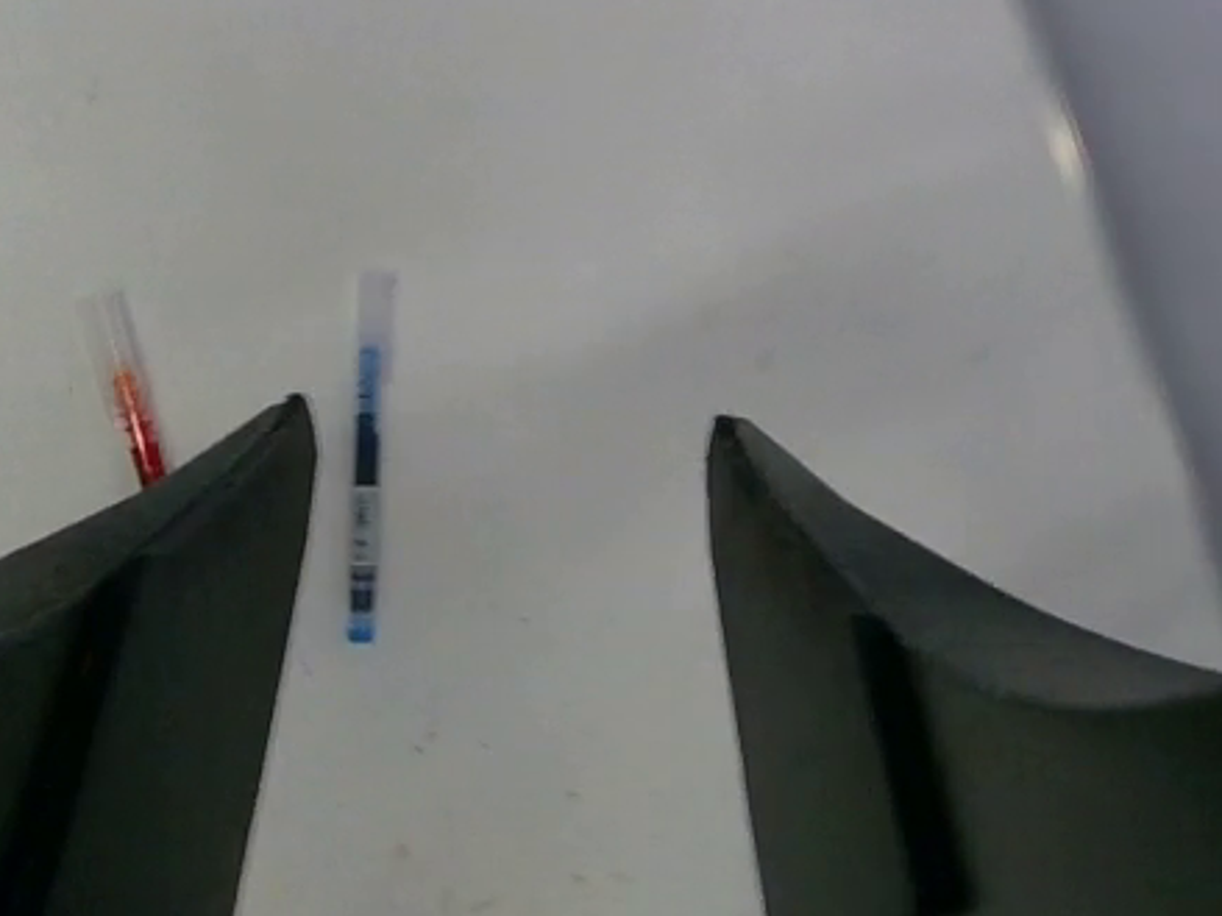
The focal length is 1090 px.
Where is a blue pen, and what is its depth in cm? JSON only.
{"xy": [377, 285], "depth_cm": 43.8}
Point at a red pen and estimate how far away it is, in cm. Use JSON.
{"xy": [104, 313], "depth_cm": 38.9}
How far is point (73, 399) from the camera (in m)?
0.380
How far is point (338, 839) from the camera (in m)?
0.394
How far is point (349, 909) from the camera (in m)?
0.392
